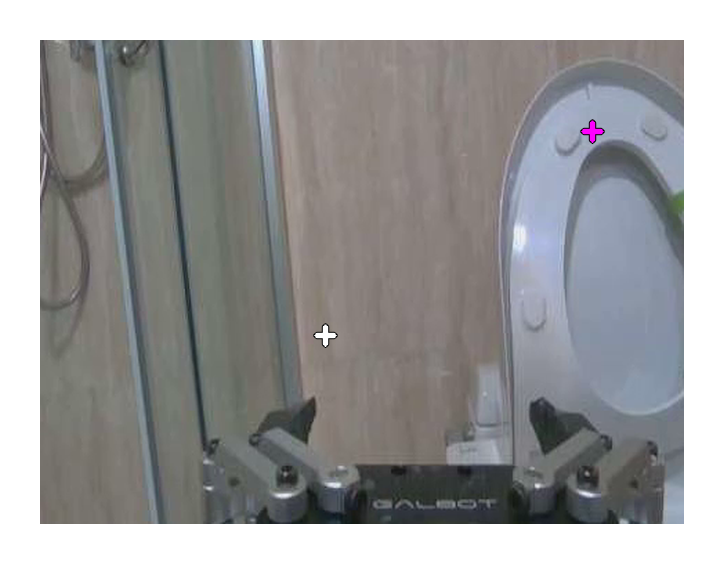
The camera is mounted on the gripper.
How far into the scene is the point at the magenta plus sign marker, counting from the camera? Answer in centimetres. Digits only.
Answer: 66.0
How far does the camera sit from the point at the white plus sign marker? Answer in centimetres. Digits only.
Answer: 97.3
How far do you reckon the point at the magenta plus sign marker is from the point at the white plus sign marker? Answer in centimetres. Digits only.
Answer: 59.3
